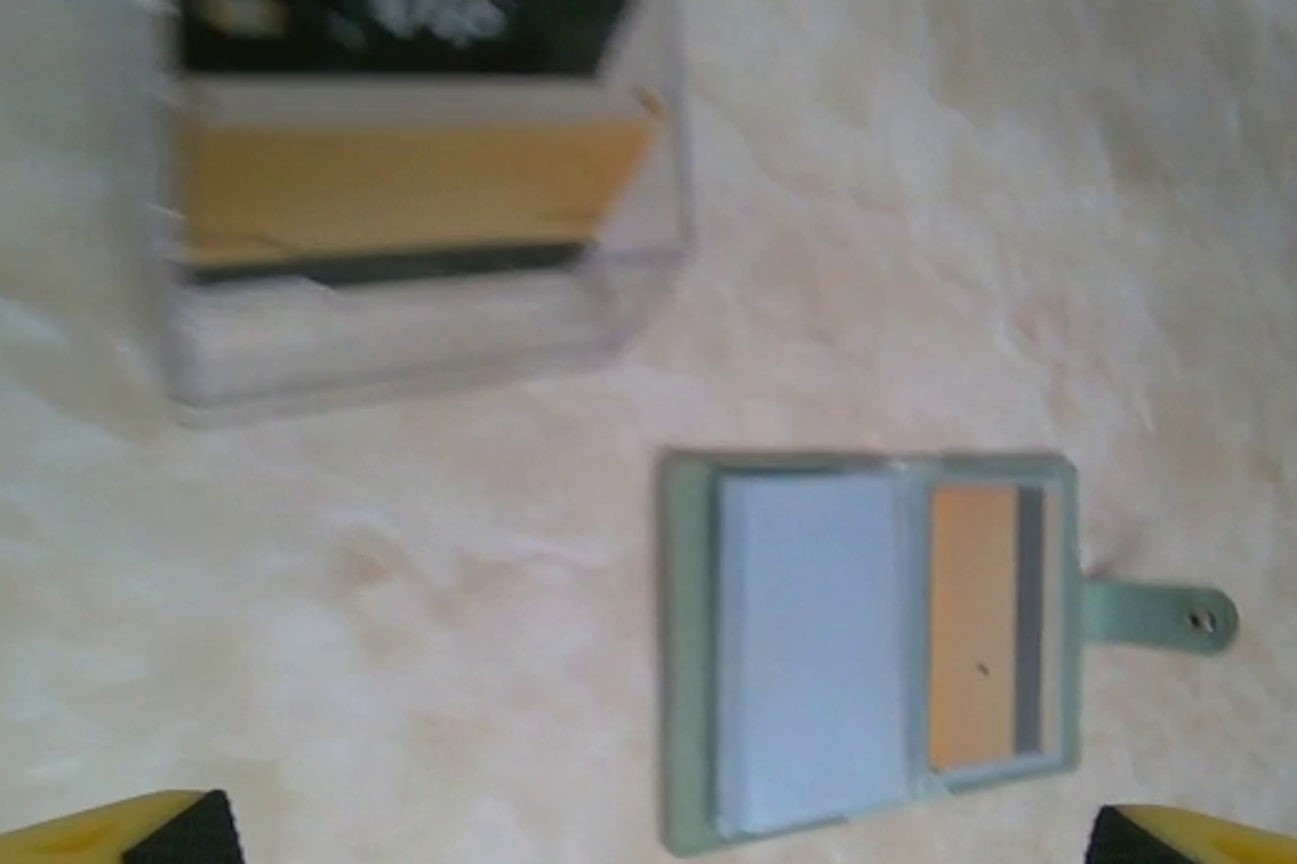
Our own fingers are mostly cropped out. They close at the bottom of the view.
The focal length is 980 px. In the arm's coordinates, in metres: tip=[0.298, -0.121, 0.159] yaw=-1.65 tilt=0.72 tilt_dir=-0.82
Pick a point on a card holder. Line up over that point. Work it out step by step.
Card holder: pixel (870, 644)
Where the gripper would land: (335, 673)
Offset right in the picture ≈ 0.148 m
Offset up in the picture ≈ 0.000 m
Picture right, in the arm's axes = (cos(yaw), sin(yaw)) = (cos(-1.65), sin(-1.65)) = (-0.079, -0.997)
Picture up, in the arm's axes = (-sin(yaw), cos(yaw)) = (0.997, -0.079)
Move = offset right × picture right + offset up × picture up = 0.148 × (-0.079, -0.997) + 0.000 × (0.997, -0.079) = (-0.012, -0.148) m
Target = tip + move = (0.298, -0.121) + (-0.012, -0.148) = (0.286, -0.269) m
Distance to move = √((-0.012)² + (-0.148)²) = 0.148 m
Already lined up (within 0.02 m)? 0.148 ≥ 0.02, so no
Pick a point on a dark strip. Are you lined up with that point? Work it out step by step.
Dark strip: pixel (1030, 620)
Where the gripper would land: (335, 673)
Offset right in the picture ≈ 0.218 m
Offset up in the picture ≈ 0.004 m
Picture right, in the arm's axes = (cos(yaw), sin(yaw)) = (cos(-1.65), sin(-1.65)) = (-0.079, -0.997)
Picture up, in the arm's axes = (-sin(yaw), cos(yaw)) = (0.997, -0.079)
Move = offset right × picture right + offset up × picture up = 0.218 × (-0.079, -0.997) + 0.004 × (0.997, -0.079) = (-0.013, -0.218) m
Target = tip + move = (0.298, -0.121) + (-0.013, -0.218) = (0.285, -0.339) m
Distance to move = √((-0.013)² + (-0.218)²) = 0.218 m
Lined up (within 0.02 m)? 0.218 ≥ 0.02, so no
